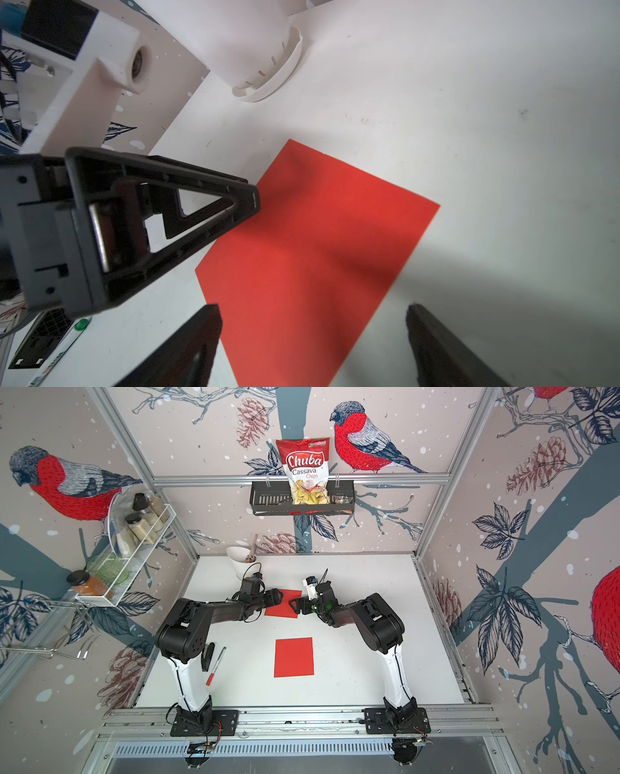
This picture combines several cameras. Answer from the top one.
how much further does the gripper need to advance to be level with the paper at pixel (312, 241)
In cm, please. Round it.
About 6 cm

